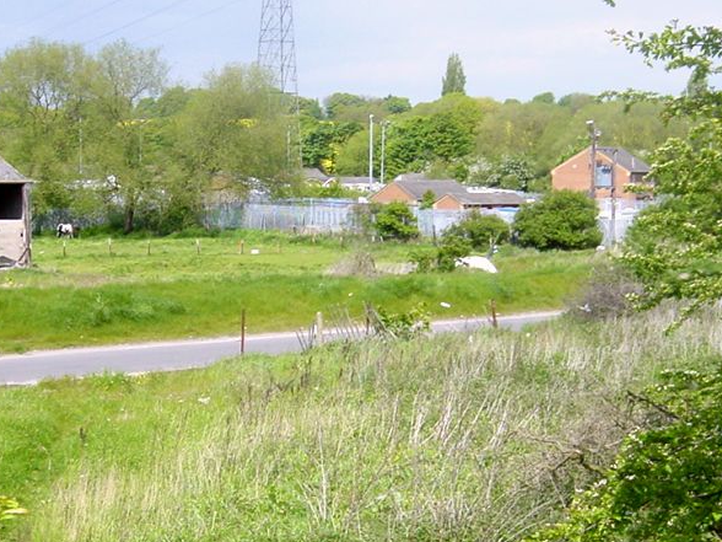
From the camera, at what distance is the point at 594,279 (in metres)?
22.2

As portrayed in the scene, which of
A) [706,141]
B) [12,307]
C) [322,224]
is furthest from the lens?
[322,224]

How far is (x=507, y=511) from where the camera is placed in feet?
26.6

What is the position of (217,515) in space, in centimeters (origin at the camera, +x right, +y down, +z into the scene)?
(-115, 196, 864)

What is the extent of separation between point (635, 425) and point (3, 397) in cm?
980

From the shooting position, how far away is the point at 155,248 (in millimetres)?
50349

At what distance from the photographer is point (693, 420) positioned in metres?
5.50

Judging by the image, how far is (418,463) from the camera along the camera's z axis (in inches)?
339

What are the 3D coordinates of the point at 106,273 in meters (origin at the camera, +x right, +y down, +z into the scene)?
(-8.13, 0.08, 34.21)

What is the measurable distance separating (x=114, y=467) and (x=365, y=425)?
2.54m

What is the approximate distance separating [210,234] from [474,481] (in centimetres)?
5352

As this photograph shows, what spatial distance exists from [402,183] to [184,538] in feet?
204

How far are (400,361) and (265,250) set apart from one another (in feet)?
122

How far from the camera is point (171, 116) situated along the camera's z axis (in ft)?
225

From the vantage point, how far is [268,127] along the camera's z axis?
6518cm

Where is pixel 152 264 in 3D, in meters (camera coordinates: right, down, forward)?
(-7.51, -0.22, 38.74)

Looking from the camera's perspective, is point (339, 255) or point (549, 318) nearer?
point (549, 318)

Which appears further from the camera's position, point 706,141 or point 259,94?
point 259,94

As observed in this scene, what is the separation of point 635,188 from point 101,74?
200ft

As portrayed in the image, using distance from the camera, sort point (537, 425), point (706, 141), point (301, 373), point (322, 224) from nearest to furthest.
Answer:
point (706, 141) → point (537, 425) → point (301, 373) → point (322, 224)

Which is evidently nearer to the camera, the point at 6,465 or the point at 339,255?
the point at 6,465

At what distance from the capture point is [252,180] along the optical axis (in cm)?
6478

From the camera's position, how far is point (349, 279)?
93.2ft
